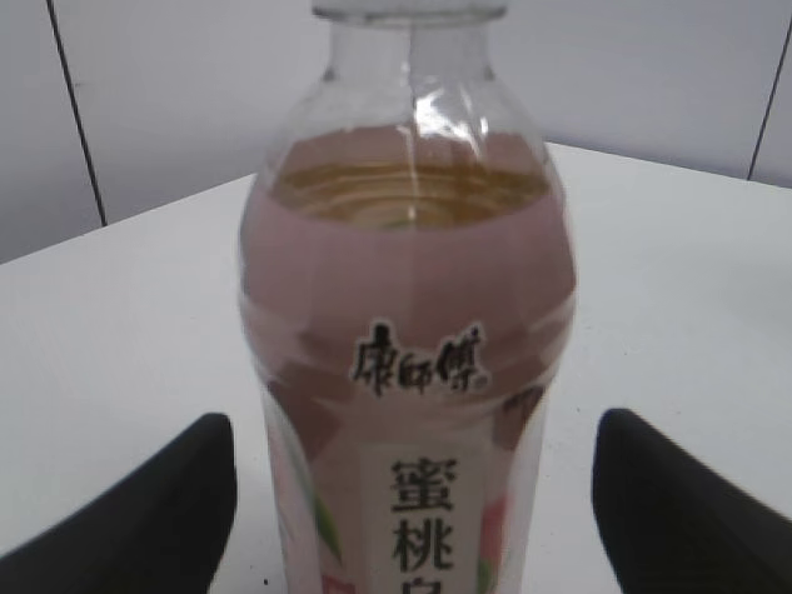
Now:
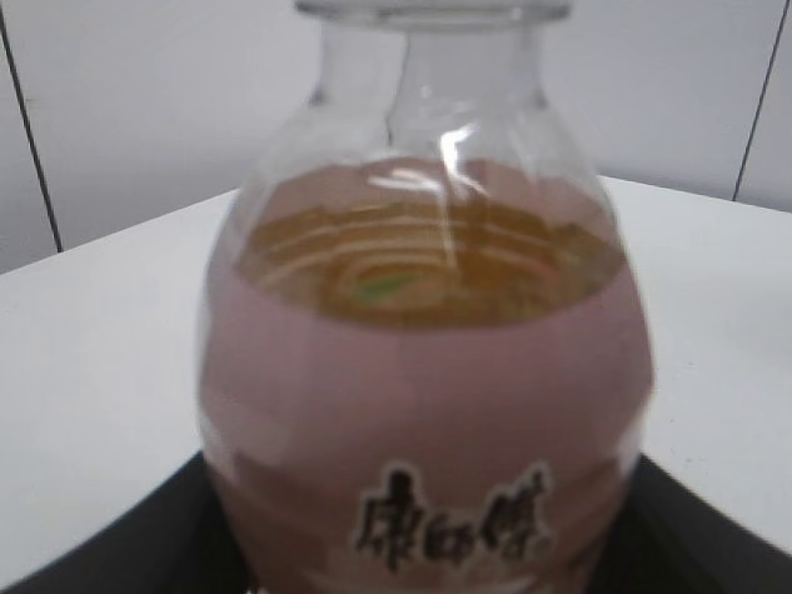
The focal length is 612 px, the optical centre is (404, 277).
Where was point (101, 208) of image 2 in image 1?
[142, 186]
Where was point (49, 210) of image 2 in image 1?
[95, 188]
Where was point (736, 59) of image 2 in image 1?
[749, 42]
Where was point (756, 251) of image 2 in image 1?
[763, 229]
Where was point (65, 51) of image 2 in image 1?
[110, 39]
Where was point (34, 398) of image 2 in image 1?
[90, 348]
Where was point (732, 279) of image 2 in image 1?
[736, 253]
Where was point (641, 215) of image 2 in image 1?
[652, 194]
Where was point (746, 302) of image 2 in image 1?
[747, 274]
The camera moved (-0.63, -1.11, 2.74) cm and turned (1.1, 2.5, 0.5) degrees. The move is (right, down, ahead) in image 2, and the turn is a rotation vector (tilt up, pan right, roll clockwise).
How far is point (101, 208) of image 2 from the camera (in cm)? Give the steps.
Same point in image 1: (142, 186)
Lens distortion: small
Without the rotation = (142, 186) rotated by (-1.1, -2.5, -0.5) degrees = (110, 199)
Shift in x = 110 - 101 = 9 px, too small to triangulate
Depth by eye ~ 49.5 cm
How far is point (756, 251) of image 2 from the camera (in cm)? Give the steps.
Same point in image 1: (763, 229)
Lens distortion: small
Without the rotation = (763, 229) rotated by (-1.1, -2.5, -0.5) degrees = (727, 239)
Shift in x = 727 - 756 = -29 px
Pixels from centre = 727 - 404 = 323 px
Depth = (focal length * move right - pixels from centre * move ahead) / shift = (612 * (-0.63) - 323 * 2.74) / (-29) = (-385.56 - 885.02) / (-29) = -1270.58 / (-29) = 43.8 cm
